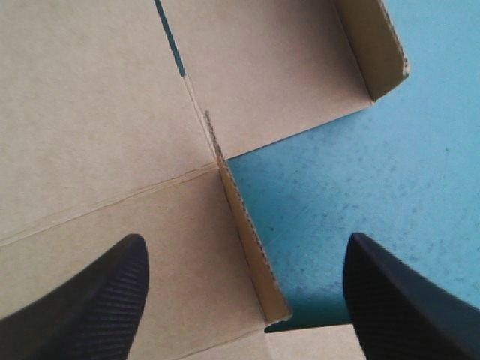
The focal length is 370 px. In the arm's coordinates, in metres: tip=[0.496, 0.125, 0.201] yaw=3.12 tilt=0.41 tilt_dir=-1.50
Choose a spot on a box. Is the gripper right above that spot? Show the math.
Box: pixel (115, 140)
Going straight down, the gripper lands at: (247, 227)
Gap right in the picture: about -0.087 m
Gap up in the picture: about 0.051 m
Picture right, in the arm's axes = (cos(yaw), sin(yaw)) = (cos(3.12), sin(3.12)) = (-1.000, 0.022)
Picture up, in the arm's axes = (-sin(yaw), cos(yaw)) = (-0.022, -1.000)
Move = gap right * picture right + gap up * picture up = -0.087 * (-1.000, 0.022) + 0.051 * (-0.022, -1.000) = (0.086, -0.053) m
Target = tip + move = (0.496, 0.125) + (0.086, -0.053) = (0.582, 0.072) m
Distance to move = sqrt(0.086^2 + (-0.053)^2) = 0.101 m
Lined up (within 0.02 m)? 0.101 >= 0.02, so no
